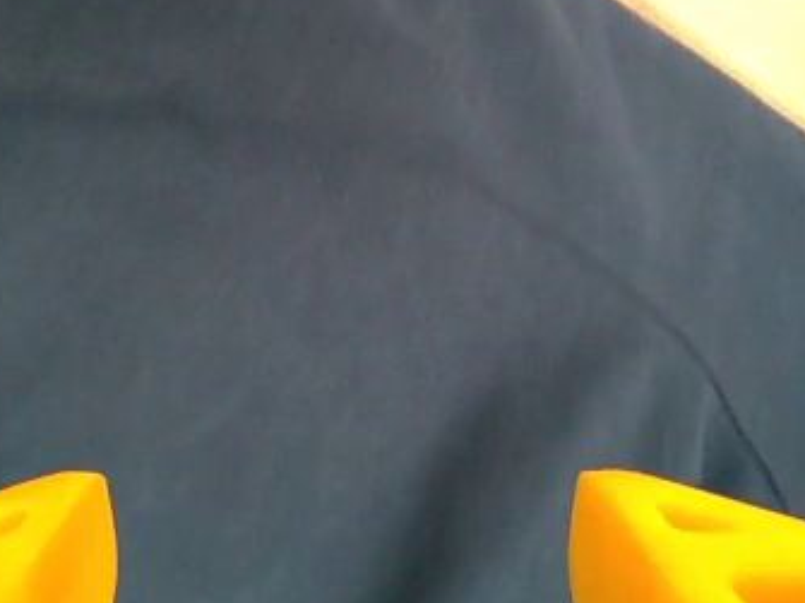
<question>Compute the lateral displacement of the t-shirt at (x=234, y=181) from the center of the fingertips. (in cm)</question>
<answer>Left by 1.9 cm.</answer>
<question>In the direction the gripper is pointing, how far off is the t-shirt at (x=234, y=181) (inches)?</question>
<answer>Around 3.5 in.</answer>
